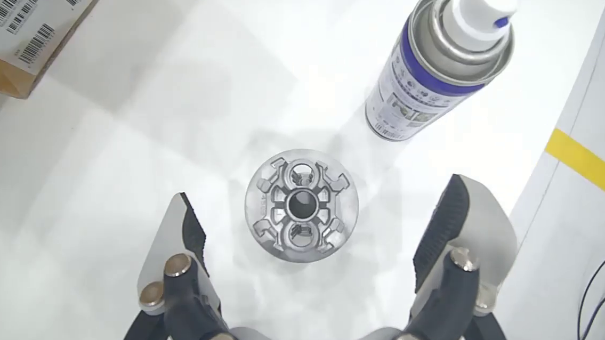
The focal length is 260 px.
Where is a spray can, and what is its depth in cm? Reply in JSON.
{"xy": [440, 63], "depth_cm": 9.8}
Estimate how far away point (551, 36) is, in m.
0.202
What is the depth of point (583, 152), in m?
0.797
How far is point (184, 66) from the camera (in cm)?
19.1
